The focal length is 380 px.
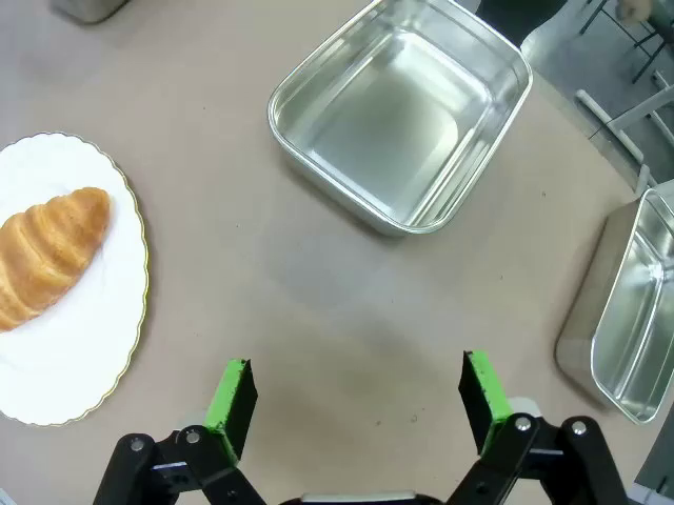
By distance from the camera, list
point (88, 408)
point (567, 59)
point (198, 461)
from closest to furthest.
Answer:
1. point (198, 461)
2. point (88, 408)
3. point (567, 59)

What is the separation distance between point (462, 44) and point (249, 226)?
0.734 ft

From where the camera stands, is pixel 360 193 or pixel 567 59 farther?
pixel 567 59

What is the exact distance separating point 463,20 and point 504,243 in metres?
0.179

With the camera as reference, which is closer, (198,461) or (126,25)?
(198,461)

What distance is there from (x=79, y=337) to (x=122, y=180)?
0.114 metres

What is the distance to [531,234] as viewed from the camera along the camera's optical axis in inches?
10.95

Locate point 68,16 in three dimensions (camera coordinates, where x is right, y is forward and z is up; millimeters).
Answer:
(-267, 251, 243)

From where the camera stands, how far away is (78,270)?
21.1 centimetres

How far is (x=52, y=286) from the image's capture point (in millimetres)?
198

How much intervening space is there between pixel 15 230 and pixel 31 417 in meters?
0.136

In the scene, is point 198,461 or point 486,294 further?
point 486,294

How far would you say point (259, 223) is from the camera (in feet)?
0.827

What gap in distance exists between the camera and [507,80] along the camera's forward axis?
10.19 inches

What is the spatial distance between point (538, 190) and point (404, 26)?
0.178m

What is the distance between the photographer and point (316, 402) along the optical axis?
242mm

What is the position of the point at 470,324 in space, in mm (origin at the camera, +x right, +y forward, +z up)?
(96, 262, -47)

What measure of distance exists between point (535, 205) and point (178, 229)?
27.5 cm

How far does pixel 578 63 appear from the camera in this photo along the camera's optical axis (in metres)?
1.434

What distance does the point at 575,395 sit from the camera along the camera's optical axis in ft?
0.875

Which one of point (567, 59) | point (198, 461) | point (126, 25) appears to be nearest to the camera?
point (198, 461)

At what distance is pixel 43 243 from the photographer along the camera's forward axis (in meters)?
0.191

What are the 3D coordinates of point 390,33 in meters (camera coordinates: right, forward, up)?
(0.044, 0.276, 0.189)
